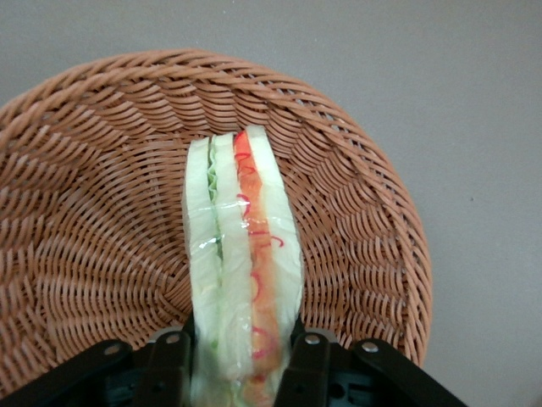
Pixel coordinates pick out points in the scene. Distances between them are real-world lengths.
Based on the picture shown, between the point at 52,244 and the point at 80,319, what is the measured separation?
2.16 inches

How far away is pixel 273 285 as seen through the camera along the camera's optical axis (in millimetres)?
138

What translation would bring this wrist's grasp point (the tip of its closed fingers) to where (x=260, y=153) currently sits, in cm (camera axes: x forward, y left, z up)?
(0.2, -0.6, 8.0)

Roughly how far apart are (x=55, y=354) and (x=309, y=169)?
8.53 inches

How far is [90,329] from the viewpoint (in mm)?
228

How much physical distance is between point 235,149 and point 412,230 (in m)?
0.111

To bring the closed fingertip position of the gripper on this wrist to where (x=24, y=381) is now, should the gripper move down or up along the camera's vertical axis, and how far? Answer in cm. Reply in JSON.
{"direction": "down", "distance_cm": 6.1}

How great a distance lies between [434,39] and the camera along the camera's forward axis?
233mm

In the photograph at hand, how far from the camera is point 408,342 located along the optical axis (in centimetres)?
19.5

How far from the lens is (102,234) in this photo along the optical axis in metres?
0.220

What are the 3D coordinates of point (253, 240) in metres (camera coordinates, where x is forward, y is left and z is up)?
(0.145, 0.009, -0.014)

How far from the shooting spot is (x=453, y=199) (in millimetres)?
248

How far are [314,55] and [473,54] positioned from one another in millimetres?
117

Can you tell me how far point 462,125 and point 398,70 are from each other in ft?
0.207

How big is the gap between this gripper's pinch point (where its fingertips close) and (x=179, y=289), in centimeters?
8.4

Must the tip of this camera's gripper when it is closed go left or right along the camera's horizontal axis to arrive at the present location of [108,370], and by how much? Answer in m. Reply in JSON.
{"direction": "left", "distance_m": 0.040}

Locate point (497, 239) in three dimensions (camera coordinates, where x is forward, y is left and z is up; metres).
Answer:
(0.254, -0.174, -0.025)

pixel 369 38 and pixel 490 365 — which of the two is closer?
pixel 369 38

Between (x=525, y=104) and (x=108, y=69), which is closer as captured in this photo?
(x=108, y=69)

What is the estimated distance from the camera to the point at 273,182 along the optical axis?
158 mm

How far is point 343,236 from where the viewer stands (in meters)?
0.228

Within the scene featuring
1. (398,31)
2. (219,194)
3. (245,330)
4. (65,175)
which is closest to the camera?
(245,330)

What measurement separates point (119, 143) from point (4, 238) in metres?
0.090

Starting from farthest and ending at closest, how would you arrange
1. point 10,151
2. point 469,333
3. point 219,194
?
point 469,333 → point 10,151 → point 219,194

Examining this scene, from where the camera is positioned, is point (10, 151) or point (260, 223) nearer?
point (260, 223)

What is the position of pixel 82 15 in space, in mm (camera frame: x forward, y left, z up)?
(215, 126, 126)

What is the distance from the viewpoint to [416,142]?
0.789 feet
